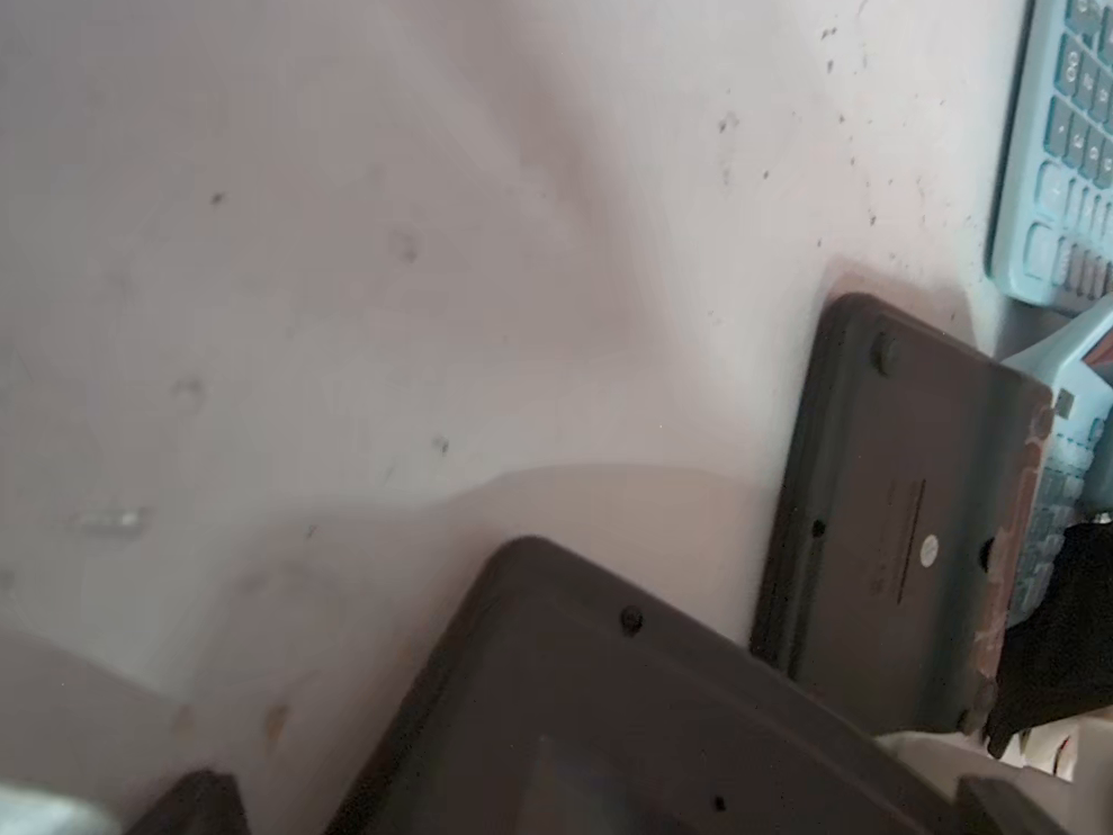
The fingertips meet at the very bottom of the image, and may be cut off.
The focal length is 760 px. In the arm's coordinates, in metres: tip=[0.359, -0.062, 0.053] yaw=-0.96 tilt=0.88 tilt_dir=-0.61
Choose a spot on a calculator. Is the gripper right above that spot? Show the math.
Calculator: pixel (1103, 156)
Spot straight below the gripper: (434, 692)
Offset right in the image: about 0.311 m
Offset up in the image: about 0.095 m
Image right, in the arm's axes = (cos(yaw), sin(yaw)) = (cos(-0.96), sin(-0.96)) = (0.574, -0.819)
Image up, in the arm's axes = (-sin(yaw), cos(yaw)) = (0.819, 0.574)
Move = offset right * image right + offset up * image up = 0.311 * (0.574, -0.819) + 0.095 * (0.819, 0.574) = (0.256, -0.200) m
Target = tip + move = (0.359, -0.062) + (0.256, -0.200) = (0.615, -0.262) m
Length of the move = sqrt(0.256^2 + (-0.200)^2) = 0.325 m
Lined up (within 0.02 m)? 0.325 >= 0.02, so no
